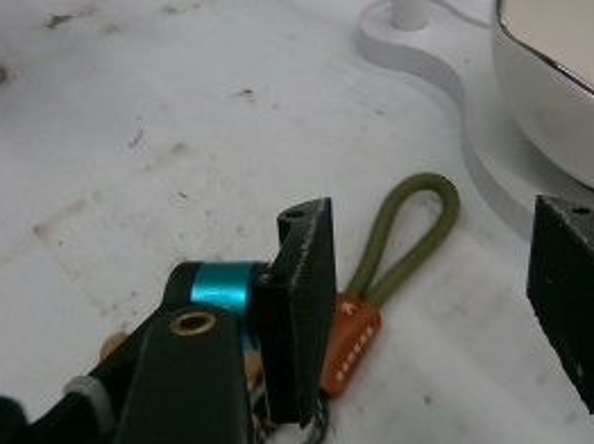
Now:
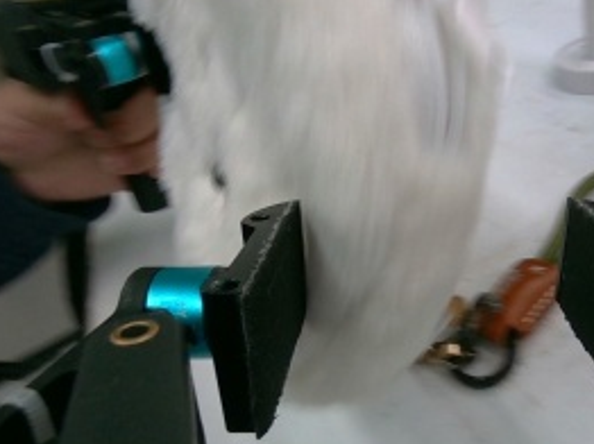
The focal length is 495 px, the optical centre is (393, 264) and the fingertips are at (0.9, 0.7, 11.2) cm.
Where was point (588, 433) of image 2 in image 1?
out of view
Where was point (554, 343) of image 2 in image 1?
[370, 397]
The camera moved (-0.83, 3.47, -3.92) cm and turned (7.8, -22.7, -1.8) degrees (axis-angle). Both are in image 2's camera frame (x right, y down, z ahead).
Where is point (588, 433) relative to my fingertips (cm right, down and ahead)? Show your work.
Same point in image 1: out of view, so can't triangulate
Depth by eye ≈ 15.4 cm
Right of the camera = (x - centre x) × depth / focal length = (588 - 393) × 15.4 / 495 = 6.1 cm
Down from the camera = (y - centre y) × depth / focal length = (433 - 264) × 15.4 / 495 = 5.3 cm
From the fingertips = (right, down, depth) - fingertips = (6.1, 5.3, 15.4) - (0.9, 0.7, 11.2) = (5.2, 4.6, 4.2) cm
Would closing now pinch that exact spot? no
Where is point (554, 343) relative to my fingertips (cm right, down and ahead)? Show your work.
Same point in image 1: (370, 397)
Lens distortion: small
Corrected for the turn = (370, 397) rotated by (-7.8, 22.7, 1.8) degrees = (572, 487)
Shift in y = 487 - 343 = 144 px
Pixels from centre = 487 - 264 = 223 px
Depth = (focal length × move down - pixels from centre × move ahead) / shift = (495 × 3.47 - 223 × (-3.92)) / 144 = (1717.65 - (-874.16)) / 144 = 2591.81 / 144 = 18.0 cm
Right of the camera = (x - centre x) × depth / focal length = (554 - 393) × 18.0 / 495 = 5.9 cm
Down from the camera = (y - centre y) × depth / focal length = (343 - 264) × 18.0 / 495 = 2.9 cm
From the fingertips = (right, down, depth) - fingertips = (5.9, 2.9, 18.0) - (0.9, 0.7, 11.2) = (5.0, 2.2, 6.8) cm
Would closing now pinch that exact spot? no
